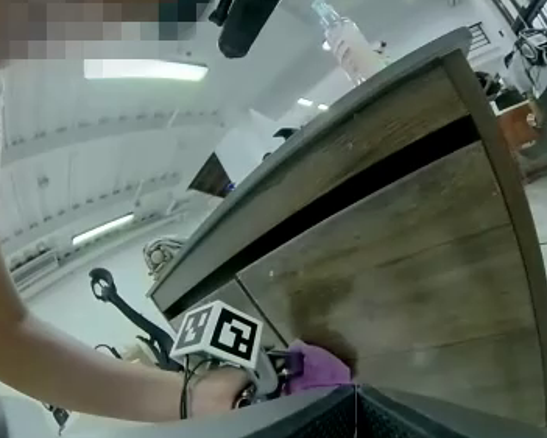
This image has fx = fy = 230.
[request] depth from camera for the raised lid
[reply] not in this picture
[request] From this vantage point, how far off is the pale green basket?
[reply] not in this picture
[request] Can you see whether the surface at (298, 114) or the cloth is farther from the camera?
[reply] the surface at (298, 114)
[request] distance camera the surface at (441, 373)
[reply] 213 mm
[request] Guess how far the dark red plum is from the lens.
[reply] can't see any dark red plum
